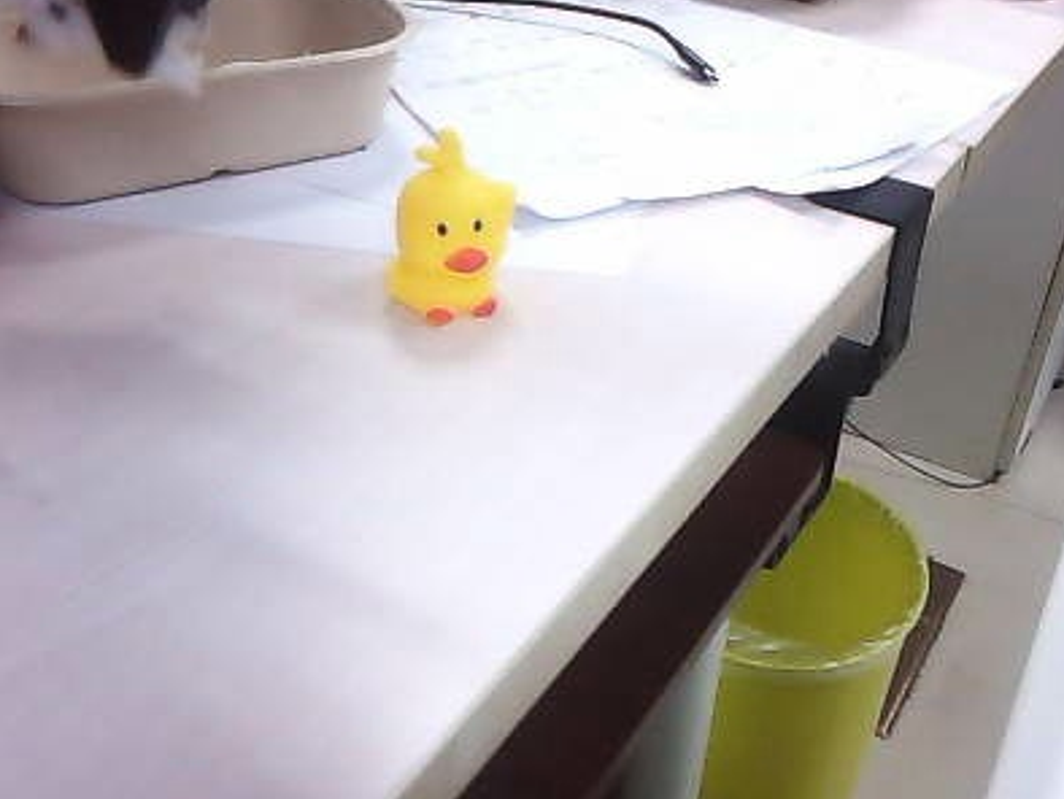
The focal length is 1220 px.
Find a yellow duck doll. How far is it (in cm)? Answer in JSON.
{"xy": [452, 209], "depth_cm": 38.9}
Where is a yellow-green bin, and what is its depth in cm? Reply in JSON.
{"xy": [789, 705], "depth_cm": 92.9}
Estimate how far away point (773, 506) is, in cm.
49.8
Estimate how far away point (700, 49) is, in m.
0.643
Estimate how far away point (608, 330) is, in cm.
41.0
